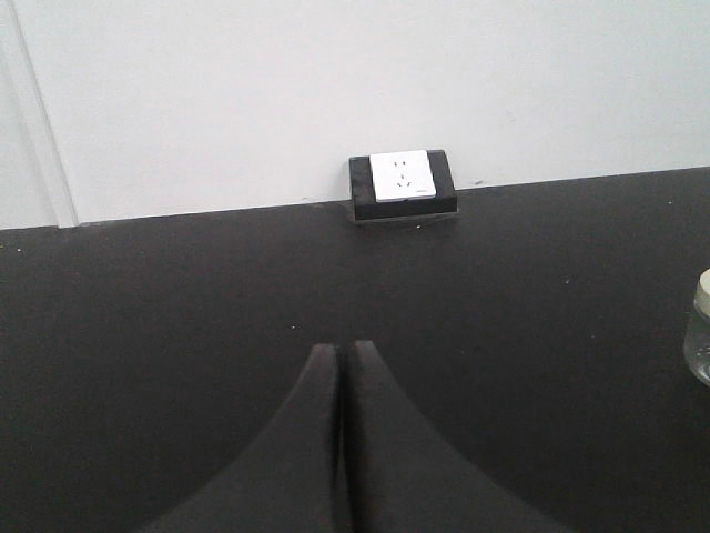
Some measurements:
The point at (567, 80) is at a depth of 801 millimetres.
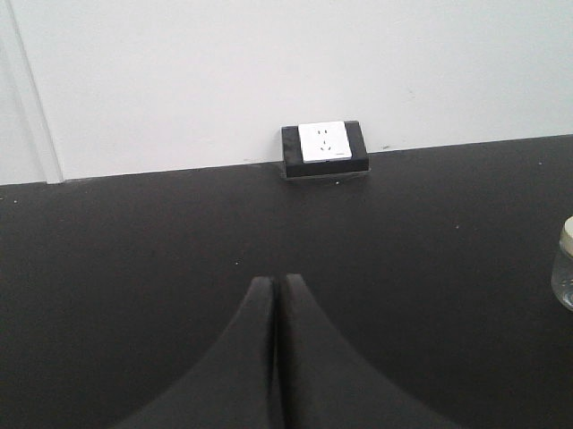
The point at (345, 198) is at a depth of 685 millimetres.
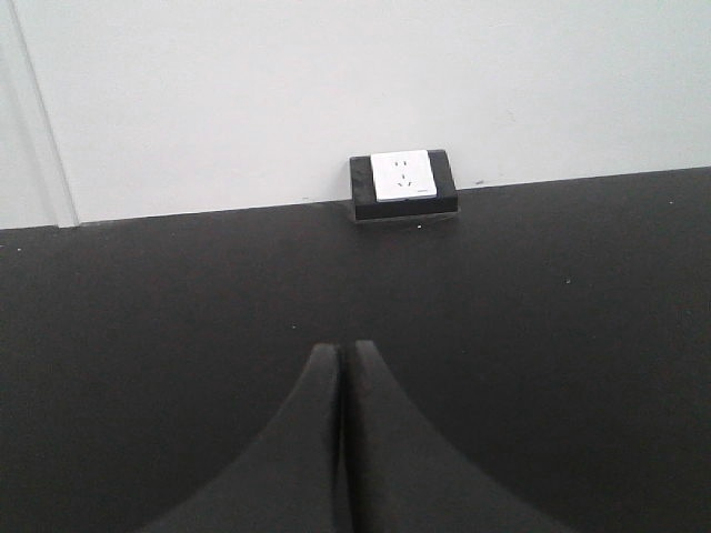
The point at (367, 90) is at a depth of 786 millimetres.
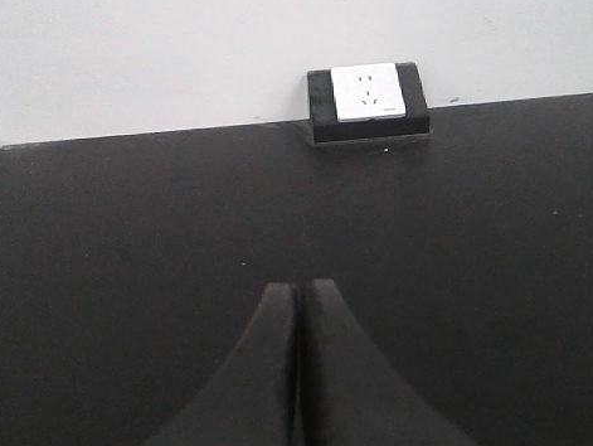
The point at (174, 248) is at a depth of 576 millimetres.
